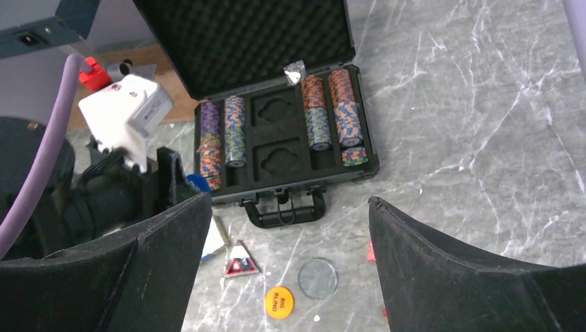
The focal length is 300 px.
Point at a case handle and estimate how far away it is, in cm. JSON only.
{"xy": [308, 214], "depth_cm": 50.8}
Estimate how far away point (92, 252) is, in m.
0.077
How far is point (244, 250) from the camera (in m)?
0.535
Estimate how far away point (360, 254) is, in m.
0.486
